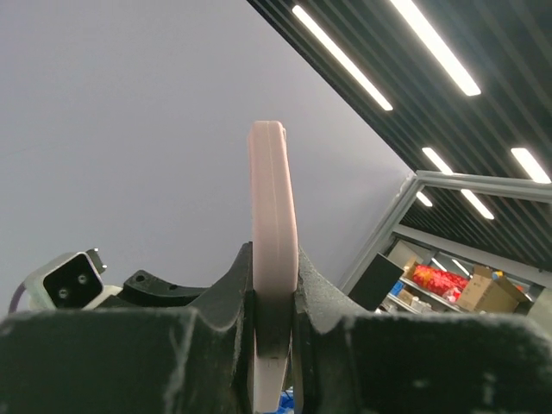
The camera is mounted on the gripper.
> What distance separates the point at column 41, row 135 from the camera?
around 67.6cm
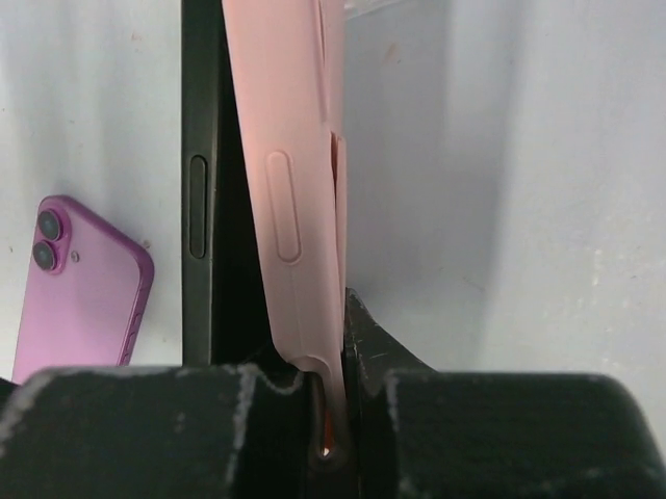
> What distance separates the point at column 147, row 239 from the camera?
around 18.5cm
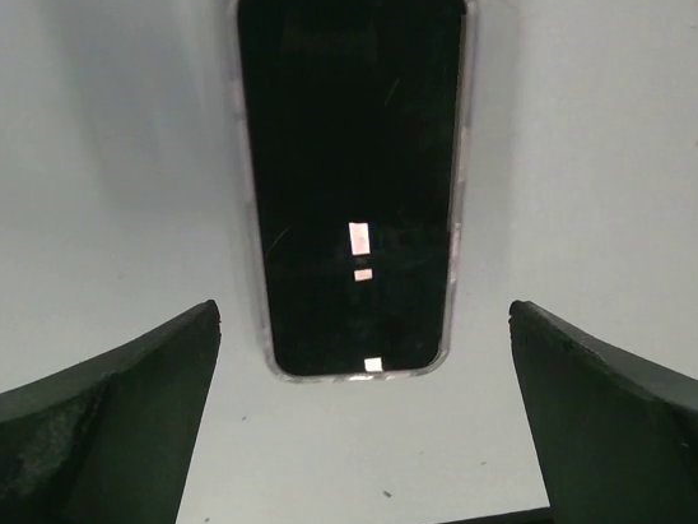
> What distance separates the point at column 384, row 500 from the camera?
around 26.1cm
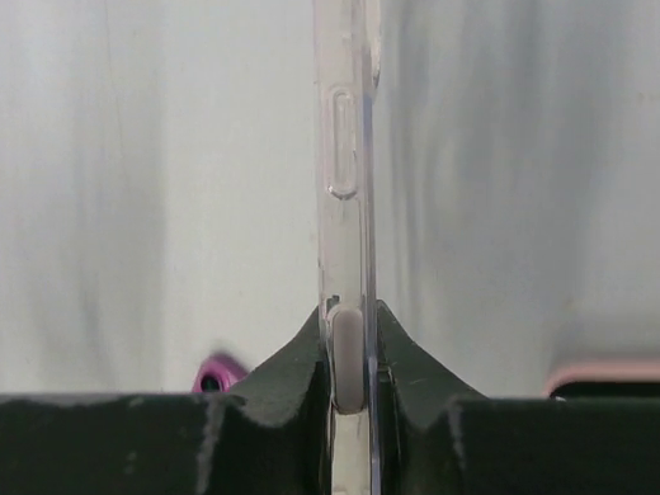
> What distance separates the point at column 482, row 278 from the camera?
around 18.5cm
